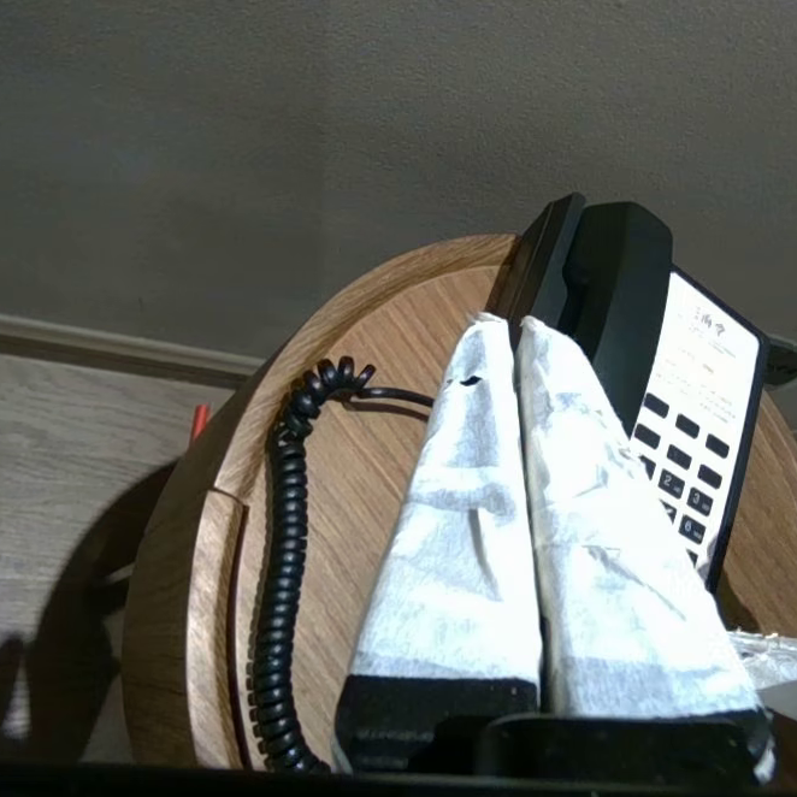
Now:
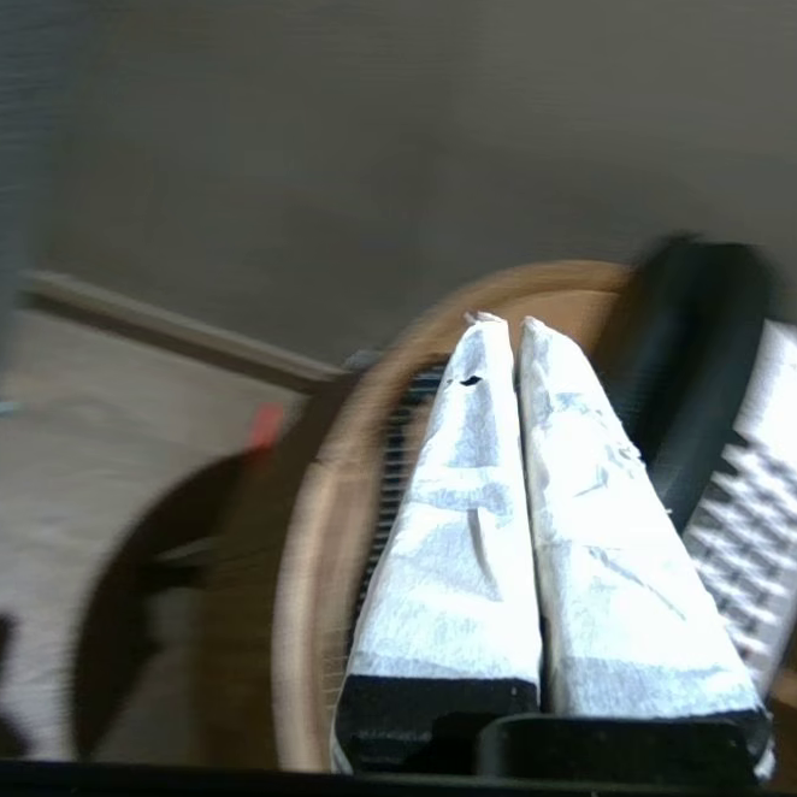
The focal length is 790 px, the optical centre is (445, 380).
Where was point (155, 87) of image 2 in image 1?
[6, 101]
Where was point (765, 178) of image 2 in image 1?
[656, 124]
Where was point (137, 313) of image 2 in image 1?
[47, 331]
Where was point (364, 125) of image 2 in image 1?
[236, 116]
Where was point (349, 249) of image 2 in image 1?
[251, 242]
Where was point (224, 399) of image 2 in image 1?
[155, 405]
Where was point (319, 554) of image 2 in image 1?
[222, 588]
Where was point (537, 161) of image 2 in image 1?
[423, 133]
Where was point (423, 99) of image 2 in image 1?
[291, 82]
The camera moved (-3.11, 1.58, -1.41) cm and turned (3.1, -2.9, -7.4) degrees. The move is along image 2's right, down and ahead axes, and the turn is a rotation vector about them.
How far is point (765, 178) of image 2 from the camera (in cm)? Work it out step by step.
Match in image 1: (656, 124)
Lens distortion: small
Corrected for the turn = (656, 124) rotated by (-3.1, 2.9, 7.4) degrees = (725, 198)
Parallax in x = 725 - 765 = -40 px
Pixels from centre = 725 - 445 = 280 px
Depth = (focal length · move right - pixels from centre · move ahead) / parallax = (790 · (-3.11) - 280 · (-1.41)) / (-40) = (-2456.9 - (-394.8)) / (-40) = -2062.1 / (-40) = 51.6 cm
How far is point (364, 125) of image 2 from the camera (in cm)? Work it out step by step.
Match in image 1: (236, 116)
Lens distortion: small
Corrected for the turn = (236, 116) rotated by (-3.1, 2.9, 7.4) degrees = (313, 144)
Parallax in x = 313 - 364 = -51 px
Pixels from centre = 313 - 445 = -132 px
Depth = (focal length · move right - pixels from centre · move ahead) / parallax = (790 · (-3.11) - (-132) · (-1.41)) / (-51) = (-2456.9 - 186.12) / (-51) = -2643.02 / (-51) = 51.8 cm
